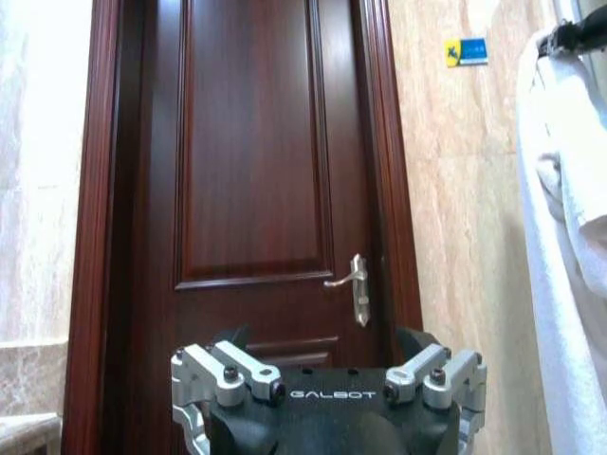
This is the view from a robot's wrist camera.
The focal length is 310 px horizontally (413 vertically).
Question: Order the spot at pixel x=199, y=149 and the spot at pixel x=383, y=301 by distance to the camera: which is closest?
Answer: spot at pixel x=383, y=301

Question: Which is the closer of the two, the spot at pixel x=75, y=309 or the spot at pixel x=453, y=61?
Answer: spot at pixel x=75, y=309

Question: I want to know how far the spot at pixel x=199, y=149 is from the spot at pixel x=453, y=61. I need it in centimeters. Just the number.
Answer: 75.7

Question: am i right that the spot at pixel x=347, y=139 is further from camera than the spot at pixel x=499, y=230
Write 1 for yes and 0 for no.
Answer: 1

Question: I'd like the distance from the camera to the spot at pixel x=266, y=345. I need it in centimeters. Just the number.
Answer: 83.4

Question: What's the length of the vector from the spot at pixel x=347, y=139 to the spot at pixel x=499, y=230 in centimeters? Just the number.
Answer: 44.4

